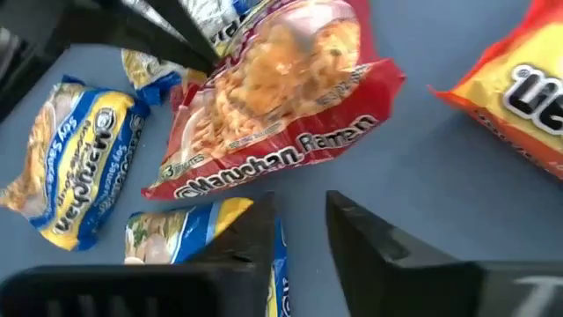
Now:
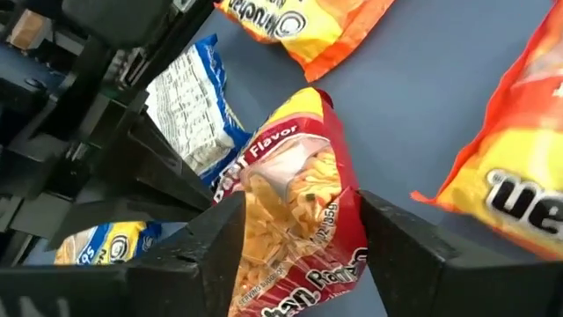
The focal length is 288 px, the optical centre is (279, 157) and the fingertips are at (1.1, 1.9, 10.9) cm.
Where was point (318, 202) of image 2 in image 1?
[341, 60]
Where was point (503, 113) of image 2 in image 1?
[548, 9]
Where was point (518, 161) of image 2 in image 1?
[549, 58]
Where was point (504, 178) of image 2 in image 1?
[529, 74]
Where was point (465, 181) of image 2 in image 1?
[488, 75]
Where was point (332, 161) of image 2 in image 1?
[357, 31]
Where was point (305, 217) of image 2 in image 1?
[326, 70]
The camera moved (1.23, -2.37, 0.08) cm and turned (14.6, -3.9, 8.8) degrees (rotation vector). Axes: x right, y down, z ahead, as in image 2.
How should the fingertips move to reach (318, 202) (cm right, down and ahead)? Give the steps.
Same point in image 1: (341, 60)
Lens distortion: small
With the camera's turn undone = (341, 60) rotated by (-14.6, 3.9, -8.8) degrees = (348, 126)
Parallax in y = 126 - 202 = -76 px
Pixels from centre = 126 - 157 = -31 px
Depth = (focal length · move down - pixels from centre · move ahead) / parallax = (288 · (-2.37) - (-31) · 0.08) / (-76) = (-682.56 - (-2.48)) / (-76) = -680.08 / (-76) = 8.9 cm
Right of the camera = (x - centre x) · depth / focal length = (318 - 279) · 8.9 / 288 = 1.2 cm
Down from the camera = (y - centre y) · depth / focal length = (202 - 157) · 8.9 / 288 = 1.4 cm
Offset = (right, down, depth) - fingertips = (1.2, 1.4, 8.9) - (1.1, 1.9, 10.9) = (0.1, -0.5, -2.0) cm
If I closed now, would that point be between the fingertips? maybe
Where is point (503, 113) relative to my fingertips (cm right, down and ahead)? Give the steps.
Same point in image 1: (548, 9)
Lens distortion: small
With the camera's turn undone = (548, 9) rotated by (-14.6, 3.9, -8.8) degrees = (535, 49)
Parallax in y = 49 - 113 = -64 px
Pixels from centre = 49 - 157 = -108 px
Depth = (focal length · move down - pixels from centre · move ahead) / parallax = (288 · (-2.37) - (-108) · 0.08) / (-64) = (-682.56 - (-8.64)) / (-64) = -673.92 / (-64) = 10.5 cm
Right of the camera = (x - centre x) · depth / focal length = (503 - 279) · 10.5 / 288 = 8.2 cm
Down from the camera = (y - centre y) · depth / focal length = (113 - 157) · 10.5 / 288 = -1.6 cm
Offset = (right, down, depth) - fingertips = (8.2, -1.6, 10.5) - (1.1, 1.9, 10.9) = (7.1, -3.5, -0.4) cm
If I closed now, would that point be between the fingertips? no
